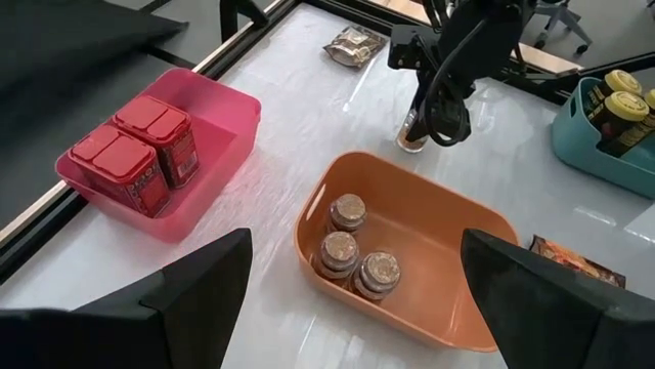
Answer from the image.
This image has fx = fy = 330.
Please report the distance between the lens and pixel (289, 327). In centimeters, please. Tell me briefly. Estimated at 31.6 cm.
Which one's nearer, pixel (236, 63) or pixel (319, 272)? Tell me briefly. Going with pixel (319, 272).
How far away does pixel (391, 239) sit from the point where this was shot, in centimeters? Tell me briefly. Estimated at 38.5 cm.
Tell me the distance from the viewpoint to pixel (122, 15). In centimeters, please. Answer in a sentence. The depth is 190.5 cm.
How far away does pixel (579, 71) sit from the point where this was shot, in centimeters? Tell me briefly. 56.2 cm or so.
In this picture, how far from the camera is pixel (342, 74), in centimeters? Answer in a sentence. It's roughly 55.1 cm from the lens.
